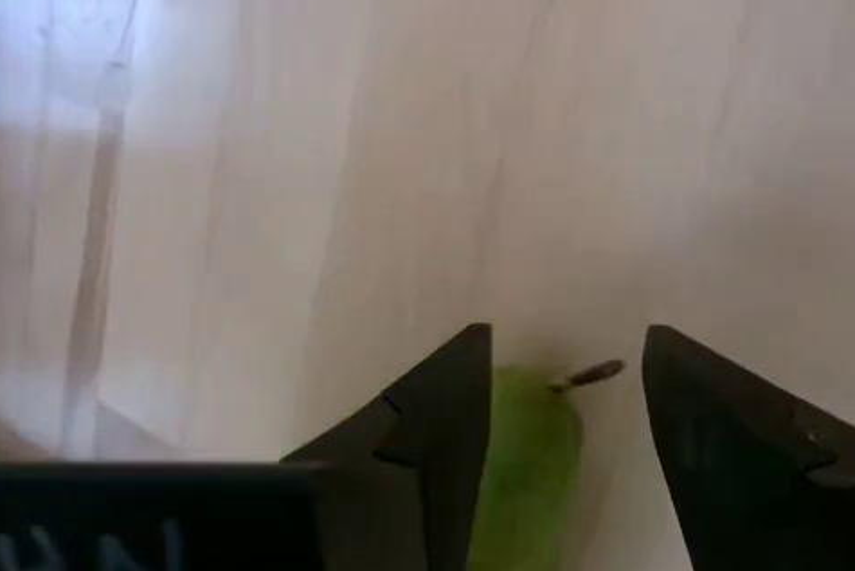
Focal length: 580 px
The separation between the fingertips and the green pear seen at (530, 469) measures 4.3 centimetres.
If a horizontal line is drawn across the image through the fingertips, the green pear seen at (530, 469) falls below it.
